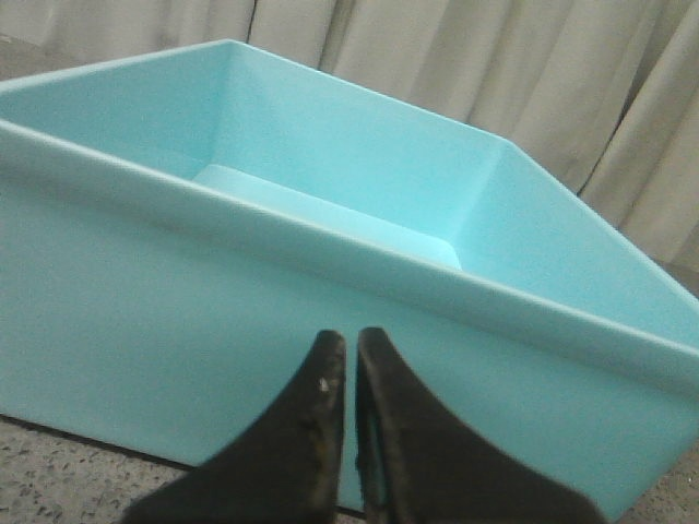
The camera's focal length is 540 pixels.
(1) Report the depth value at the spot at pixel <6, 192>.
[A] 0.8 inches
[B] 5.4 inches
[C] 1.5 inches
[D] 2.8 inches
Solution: B
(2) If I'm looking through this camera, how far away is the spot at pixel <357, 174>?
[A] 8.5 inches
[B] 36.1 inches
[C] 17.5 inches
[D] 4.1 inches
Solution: C
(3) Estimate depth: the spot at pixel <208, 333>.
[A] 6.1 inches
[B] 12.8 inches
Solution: A
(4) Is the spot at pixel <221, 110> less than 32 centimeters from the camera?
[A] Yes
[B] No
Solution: B
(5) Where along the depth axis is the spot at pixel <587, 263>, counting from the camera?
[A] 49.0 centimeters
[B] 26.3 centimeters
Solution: B
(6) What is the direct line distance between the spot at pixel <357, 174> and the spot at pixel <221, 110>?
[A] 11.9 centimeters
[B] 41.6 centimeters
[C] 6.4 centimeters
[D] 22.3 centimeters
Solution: A
